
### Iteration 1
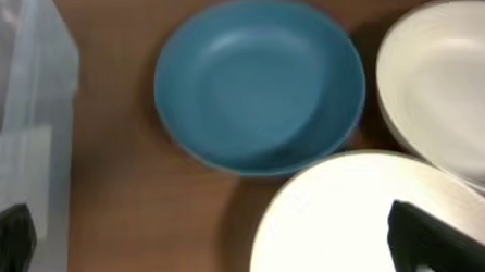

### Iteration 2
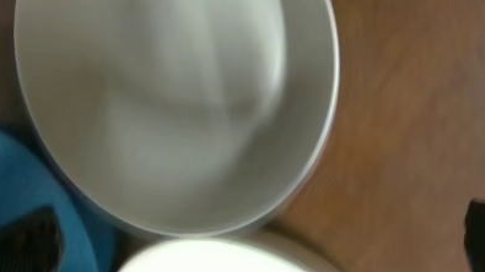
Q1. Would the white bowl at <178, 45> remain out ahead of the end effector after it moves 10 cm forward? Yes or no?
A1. Yes

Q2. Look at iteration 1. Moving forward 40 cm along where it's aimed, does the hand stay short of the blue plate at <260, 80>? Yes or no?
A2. No

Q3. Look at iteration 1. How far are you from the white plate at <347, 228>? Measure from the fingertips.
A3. 26.2 cm

